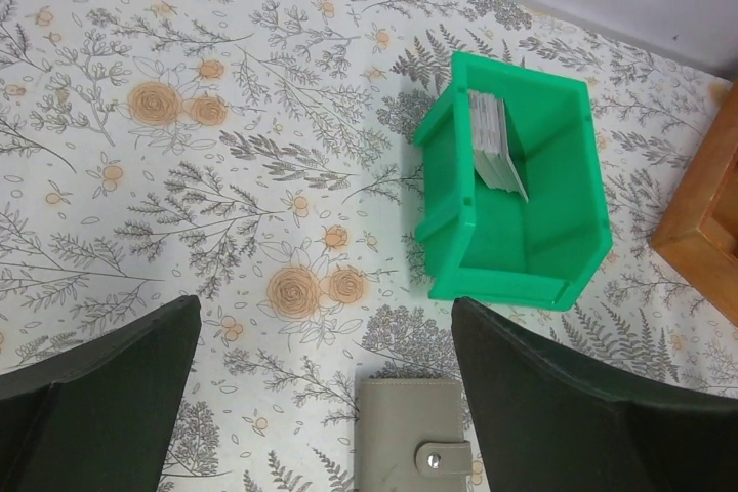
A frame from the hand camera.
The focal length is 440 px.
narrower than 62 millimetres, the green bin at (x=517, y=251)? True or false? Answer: False
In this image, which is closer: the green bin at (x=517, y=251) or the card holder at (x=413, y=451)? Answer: card holder
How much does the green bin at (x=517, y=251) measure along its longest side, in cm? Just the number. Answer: 19
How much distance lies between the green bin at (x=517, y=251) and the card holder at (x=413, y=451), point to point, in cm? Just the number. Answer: 19
